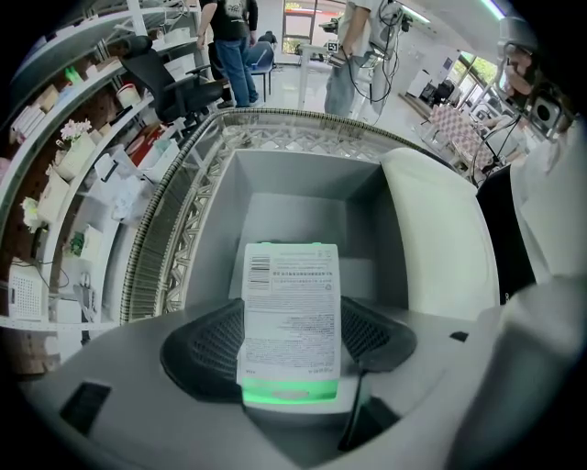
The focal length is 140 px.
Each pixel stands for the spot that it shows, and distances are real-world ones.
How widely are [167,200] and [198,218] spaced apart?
0.210 feet

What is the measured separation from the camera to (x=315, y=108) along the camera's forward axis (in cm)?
147.2

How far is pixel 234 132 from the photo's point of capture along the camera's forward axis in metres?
0.216

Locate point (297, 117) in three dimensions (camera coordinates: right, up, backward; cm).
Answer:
(1.1, 22.7, -22.6)

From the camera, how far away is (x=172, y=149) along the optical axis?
0.838 metres

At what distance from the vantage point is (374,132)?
0.230 m

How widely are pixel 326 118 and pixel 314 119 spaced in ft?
0.079

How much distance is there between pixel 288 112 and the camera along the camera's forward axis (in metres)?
0.220

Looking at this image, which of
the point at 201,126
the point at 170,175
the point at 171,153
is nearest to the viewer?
the point at 170,175

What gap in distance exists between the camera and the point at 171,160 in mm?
866

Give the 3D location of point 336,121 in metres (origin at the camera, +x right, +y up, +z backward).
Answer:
(0.088, 0.224, -0.226)

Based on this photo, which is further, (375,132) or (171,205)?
(375,132)

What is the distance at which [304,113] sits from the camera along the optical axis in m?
0.221

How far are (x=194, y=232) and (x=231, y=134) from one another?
19.1cm

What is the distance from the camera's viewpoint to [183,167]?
0.575 feet

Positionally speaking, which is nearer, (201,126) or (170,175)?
(170,175)

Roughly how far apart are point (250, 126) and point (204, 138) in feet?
0.308
